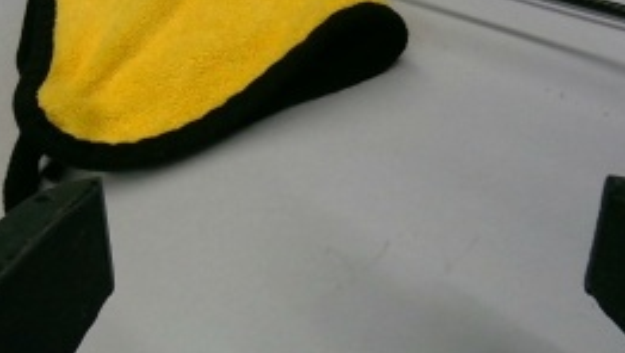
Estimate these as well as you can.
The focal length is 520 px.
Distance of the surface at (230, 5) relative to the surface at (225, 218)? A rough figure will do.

10 cm

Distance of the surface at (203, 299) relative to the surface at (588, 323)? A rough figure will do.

10 cm

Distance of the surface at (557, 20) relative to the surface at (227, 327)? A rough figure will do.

16 cm

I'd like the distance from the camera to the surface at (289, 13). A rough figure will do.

21 cm

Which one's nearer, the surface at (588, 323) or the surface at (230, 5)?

The surface at (588, 323)

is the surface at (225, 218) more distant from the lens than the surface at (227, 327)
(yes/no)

Yes

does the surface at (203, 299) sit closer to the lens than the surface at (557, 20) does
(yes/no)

Yes

